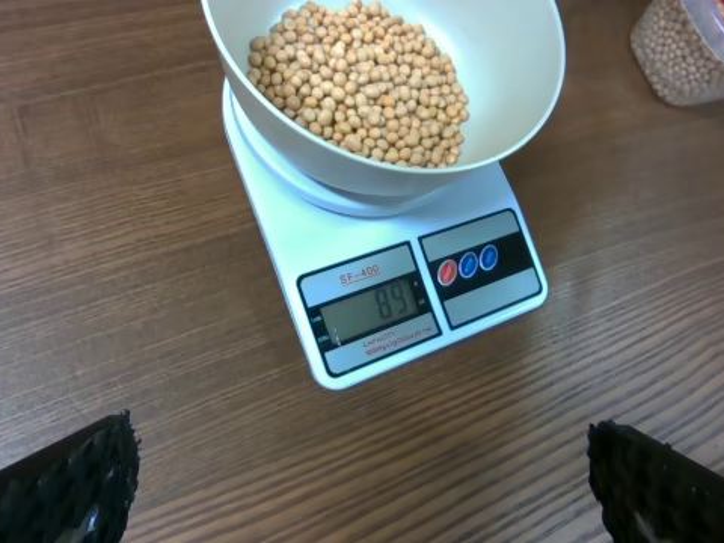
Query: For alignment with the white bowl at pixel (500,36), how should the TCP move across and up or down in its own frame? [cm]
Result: Right by 6.8cm; up by 7.1cm
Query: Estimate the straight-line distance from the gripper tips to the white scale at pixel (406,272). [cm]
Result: 17.6cm
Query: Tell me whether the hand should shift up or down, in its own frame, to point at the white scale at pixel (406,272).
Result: Down
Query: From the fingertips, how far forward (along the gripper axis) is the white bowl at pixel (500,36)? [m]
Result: 0.221m
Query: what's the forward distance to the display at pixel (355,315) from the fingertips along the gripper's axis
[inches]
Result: 5.8in
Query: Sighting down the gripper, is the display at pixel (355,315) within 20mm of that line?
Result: No
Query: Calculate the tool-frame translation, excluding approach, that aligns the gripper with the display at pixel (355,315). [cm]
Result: Left by 1.0cm; down by 6.0cm
